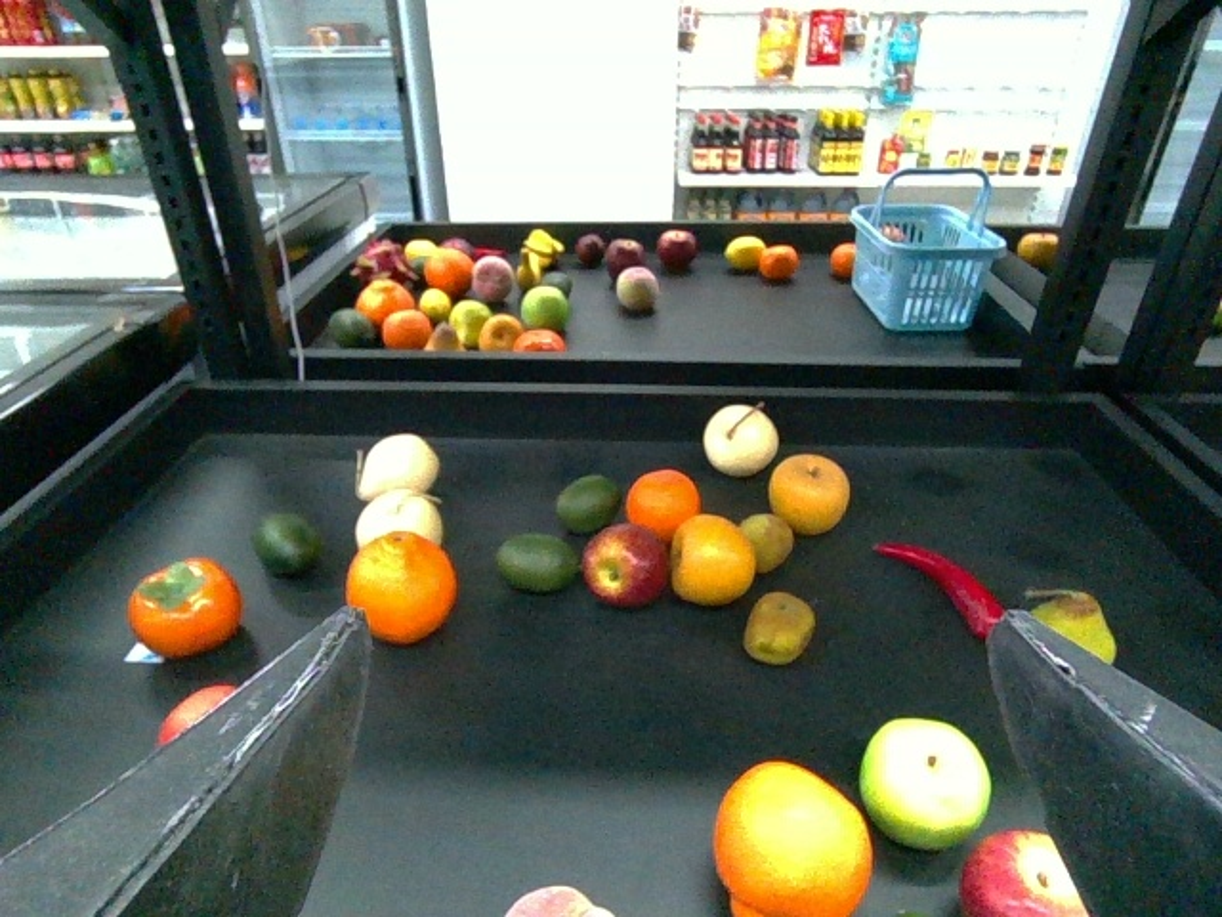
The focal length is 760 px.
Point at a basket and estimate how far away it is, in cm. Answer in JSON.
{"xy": [923, 281], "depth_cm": 142.4}
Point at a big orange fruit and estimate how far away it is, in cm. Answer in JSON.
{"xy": [791, 841], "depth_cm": 45.2}
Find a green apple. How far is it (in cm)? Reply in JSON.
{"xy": [927, 788], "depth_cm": 50.9}
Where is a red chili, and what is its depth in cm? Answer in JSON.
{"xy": [974, 600], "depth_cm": 72.8}
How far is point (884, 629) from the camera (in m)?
0.721
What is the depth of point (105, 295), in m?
1.107
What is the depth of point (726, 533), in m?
0.739
